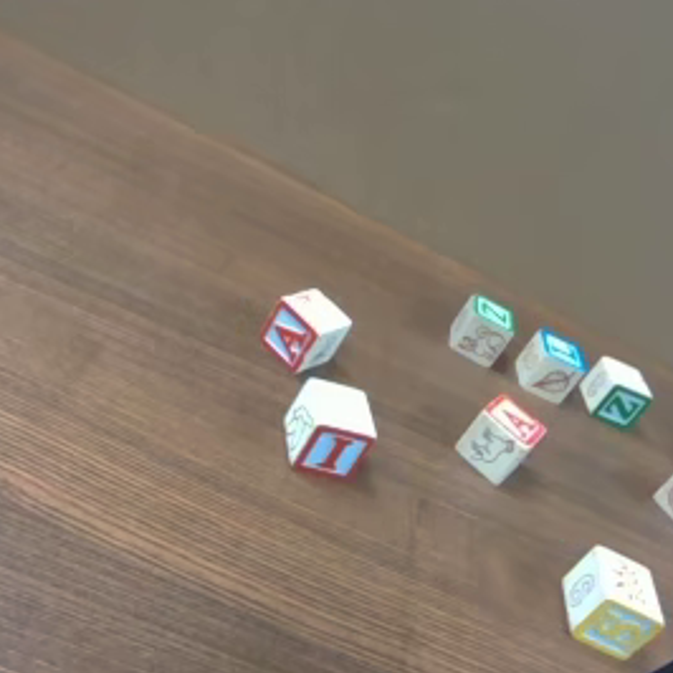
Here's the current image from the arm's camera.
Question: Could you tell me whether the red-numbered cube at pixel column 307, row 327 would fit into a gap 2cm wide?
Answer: no

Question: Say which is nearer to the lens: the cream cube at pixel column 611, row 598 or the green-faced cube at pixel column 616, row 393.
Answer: The cream cube is closer.

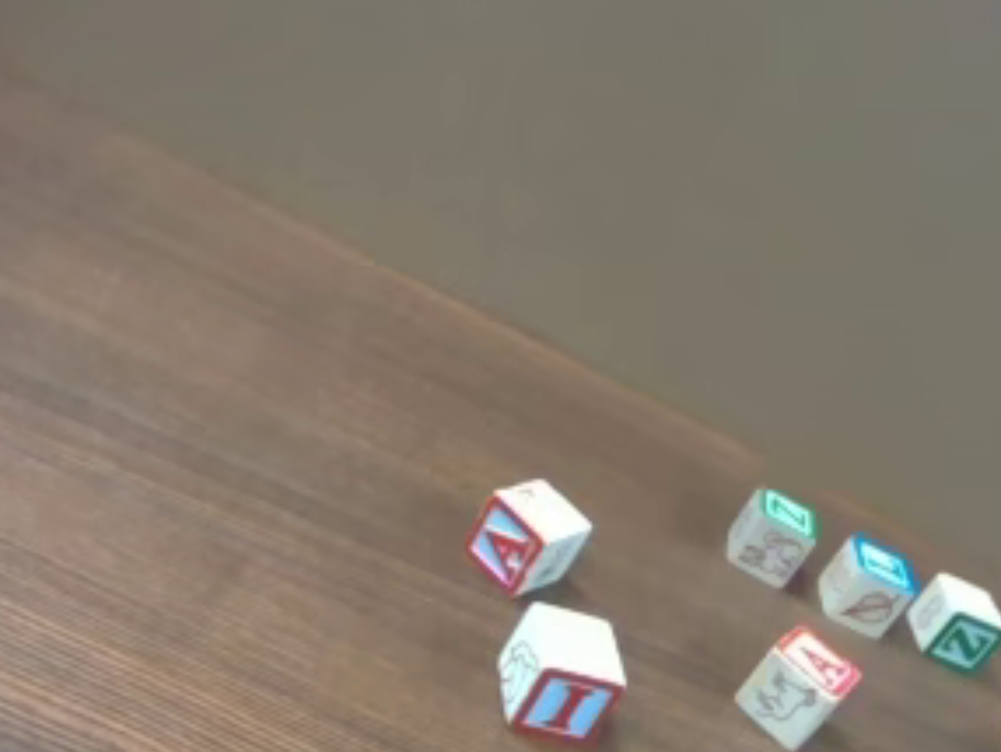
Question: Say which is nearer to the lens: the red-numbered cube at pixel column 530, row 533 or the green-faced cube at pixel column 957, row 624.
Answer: The red-numbered cube is closer.

